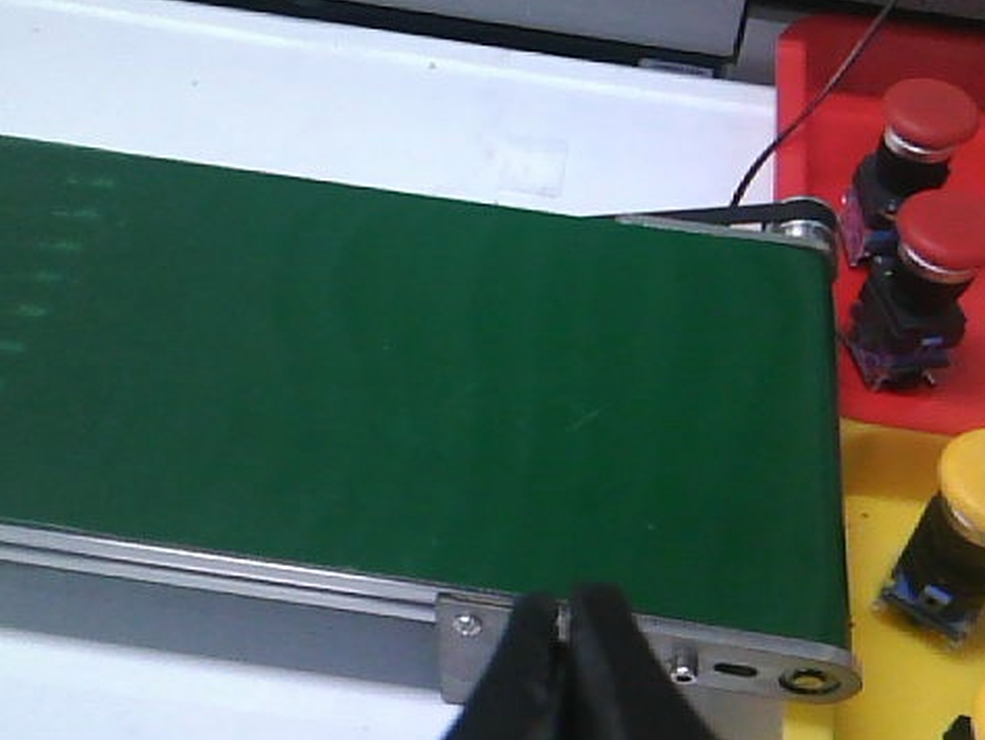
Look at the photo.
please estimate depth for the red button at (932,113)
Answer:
It's 39.4 centimetres away.
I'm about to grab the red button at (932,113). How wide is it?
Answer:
About 3.4 centimetres across.
